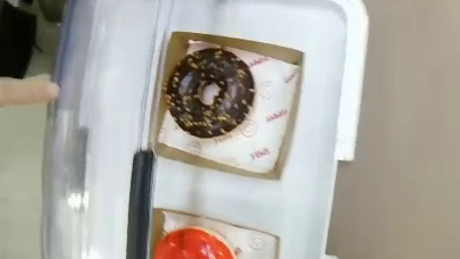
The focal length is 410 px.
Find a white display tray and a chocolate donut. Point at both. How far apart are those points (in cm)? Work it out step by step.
White display tray: at (316, 18), depth ≈ 41.4 cm
Chocolate donut: at (206, 67), depth ≈ 40.2 cm
Gap in the image plane ≈ 12.5 cm
Depth gap = 41.4 - 40.2 = 1.2 cm
Straight-line distance = √(gap in the image plane² + depth gap²) = √(12.5² + 1.2²) = 12.6 cm
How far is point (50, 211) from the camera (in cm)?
30.3
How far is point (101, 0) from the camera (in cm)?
26.8
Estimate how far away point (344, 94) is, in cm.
40.0
